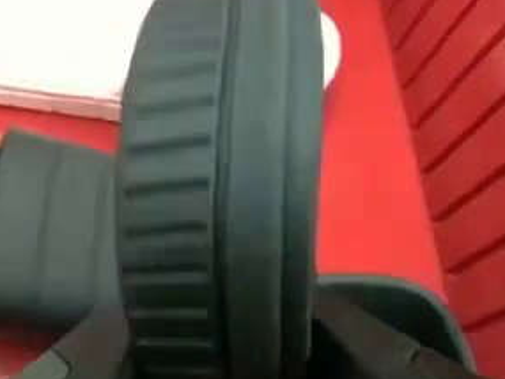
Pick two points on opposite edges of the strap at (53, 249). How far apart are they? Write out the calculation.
Actual size ≈ 8.1 cm
Edge pixels: (47, 325), (63, 142)
Apparent size = √((63 - 47)² + (325 - 142)²) = 184 px
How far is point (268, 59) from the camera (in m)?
0.072
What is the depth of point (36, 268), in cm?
22.9
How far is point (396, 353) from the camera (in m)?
0.072
